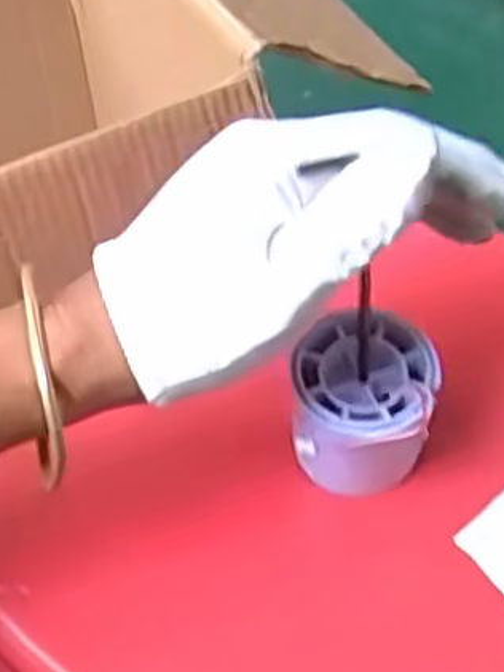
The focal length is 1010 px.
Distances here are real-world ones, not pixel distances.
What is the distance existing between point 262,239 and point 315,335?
9.0 centimetres

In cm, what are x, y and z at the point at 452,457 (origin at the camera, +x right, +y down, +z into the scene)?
(7.9, 4.8, 40.4)

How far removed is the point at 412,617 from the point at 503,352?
122mm

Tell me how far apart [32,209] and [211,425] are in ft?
0.672

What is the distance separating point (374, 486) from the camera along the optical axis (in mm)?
400

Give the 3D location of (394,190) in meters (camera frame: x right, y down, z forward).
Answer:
(0.041, -0.042, 0.285)

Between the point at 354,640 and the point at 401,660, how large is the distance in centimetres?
1.8

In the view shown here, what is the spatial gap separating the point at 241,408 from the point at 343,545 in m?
0.065

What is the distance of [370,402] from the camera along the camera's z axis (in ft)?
1.214

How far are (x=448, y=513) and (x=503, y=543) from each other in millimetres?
23

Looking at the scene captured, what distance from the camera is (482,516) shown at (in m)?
0.388

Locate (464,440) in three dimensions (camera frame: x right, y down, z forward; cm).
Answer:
(8.6, 4.1, 41.0)

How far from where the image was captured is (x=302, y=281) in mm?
295

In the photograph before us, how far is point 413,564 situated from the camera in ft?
1.263

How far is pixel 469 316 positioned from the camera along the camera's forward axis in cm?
44.5

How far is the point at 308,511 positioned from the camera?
0.398 metres

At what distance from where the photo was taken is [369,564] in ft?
1.273

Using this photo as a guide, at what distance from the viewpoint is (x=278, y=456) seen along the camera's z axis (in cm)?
40.4
